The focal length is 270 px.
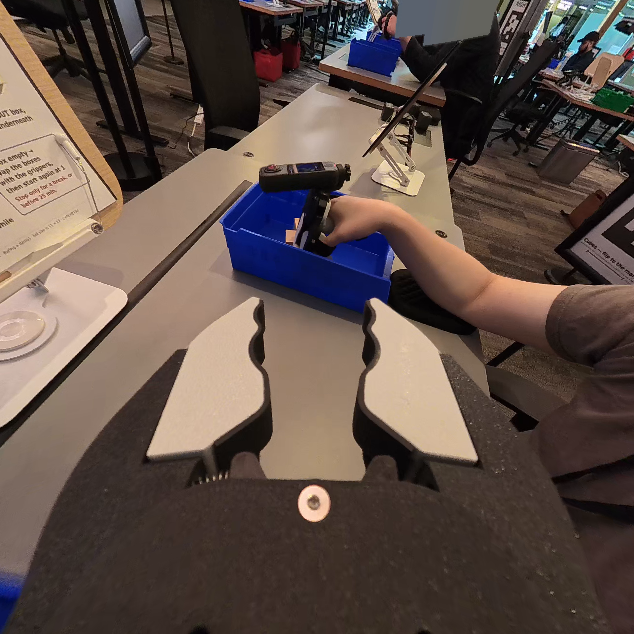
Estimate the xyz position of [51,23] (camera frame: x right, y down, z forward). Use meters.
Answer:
(-2.118, -2.336, 2.118)

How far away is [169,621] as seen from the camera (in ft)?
0.121

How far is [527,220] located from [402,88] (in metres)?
1.940

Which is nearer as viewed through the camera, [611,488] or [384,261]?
[611,488]

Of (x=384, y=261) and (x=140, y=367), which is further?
(x=384, y=261)

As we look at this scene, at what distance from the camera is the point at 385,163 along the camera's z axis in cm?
101.2

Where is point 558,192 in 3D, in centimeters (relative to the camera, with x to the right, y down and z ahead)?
(290.7, -149.8, 319.7)

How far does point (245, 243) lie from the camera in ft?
1.405

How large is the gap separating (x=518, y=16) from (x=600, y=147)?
16.089ft

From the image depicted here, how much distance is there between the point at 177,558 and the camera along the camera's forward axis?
0.042 meters

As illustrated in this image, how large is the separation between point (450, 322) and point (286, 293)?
307 millimetres

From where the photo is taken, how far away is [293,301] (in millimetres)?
475

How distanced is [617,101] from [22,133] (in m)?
4.974

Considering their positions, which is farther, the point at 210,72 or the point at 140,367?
the point at 210,72

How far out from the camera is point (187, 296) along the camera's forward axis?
1.432 feet

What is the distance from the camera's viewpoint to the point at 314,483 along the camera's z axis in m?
0.053

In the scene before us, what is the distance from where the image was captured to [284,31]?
14.279 feet

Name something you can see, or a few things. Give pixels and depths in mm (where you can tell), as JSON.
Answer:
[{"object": "white stand", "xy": [398, 161]}, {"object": "blue bin", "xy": [308, 271], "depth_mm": 436}, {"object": "instruction board", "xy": [41, 171], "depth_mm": 262}, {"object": "table", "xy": [171, 308], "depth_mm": 418}]
